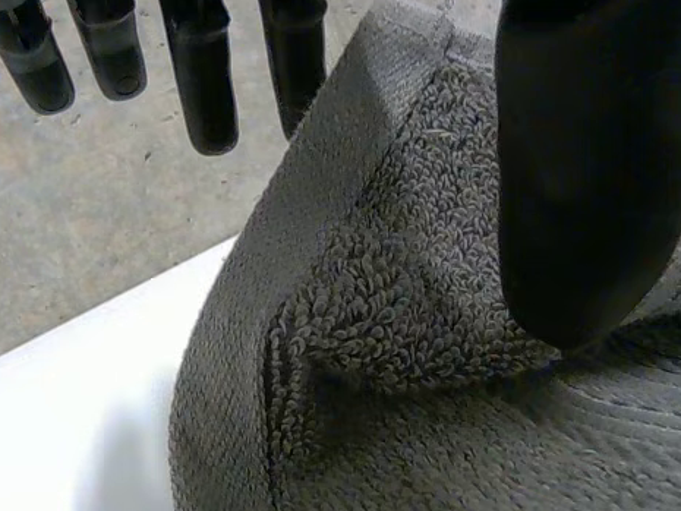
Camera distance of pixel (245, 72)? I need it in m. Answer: Close to 0.526m.
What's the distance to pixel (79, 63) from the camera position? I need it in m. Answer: 0.463m.
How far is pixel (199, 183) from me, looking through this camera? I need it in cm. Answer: Roughly 51.9cm.
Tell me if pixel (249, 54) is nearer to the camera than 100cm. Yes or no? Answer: yes
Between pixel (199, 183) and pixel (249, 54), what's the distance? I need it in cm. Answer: ~12.8cm
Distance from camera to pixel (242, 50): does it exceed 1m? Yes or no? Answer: no
